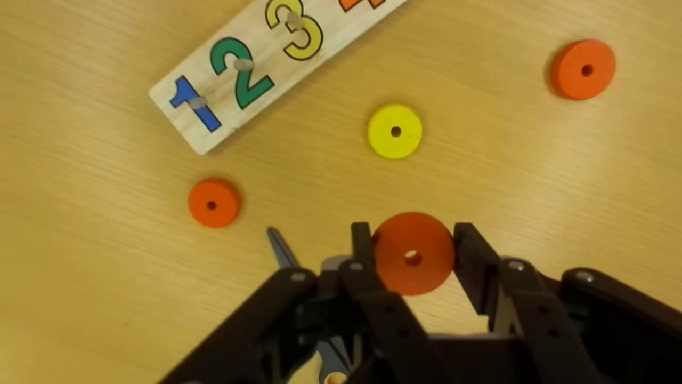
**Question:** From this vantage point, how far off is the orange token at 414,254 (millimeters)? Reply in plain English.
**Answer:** The orange token at 414,254 sits 168 mm from the camera.

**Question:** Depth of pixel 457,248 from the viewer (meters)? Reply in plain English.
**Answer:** Pixel 457,248 lies at roughly 0.162 m from the camera.

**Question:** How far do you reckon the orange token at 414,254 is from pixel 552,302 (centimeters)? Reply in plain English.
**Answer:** The segment joining the orange token at 414,254 and pixel 552,302 has a length of 7.2 cm.

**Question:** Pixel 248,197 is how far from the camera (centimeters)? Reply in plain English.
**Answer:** Relative to the camera, pixel 248,197 sits at a depth of 28.9 cm.

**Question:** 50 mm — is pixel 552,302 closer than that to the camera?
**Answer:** No

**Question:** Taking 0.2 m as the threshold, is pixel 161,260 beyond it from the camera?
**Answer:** Yes

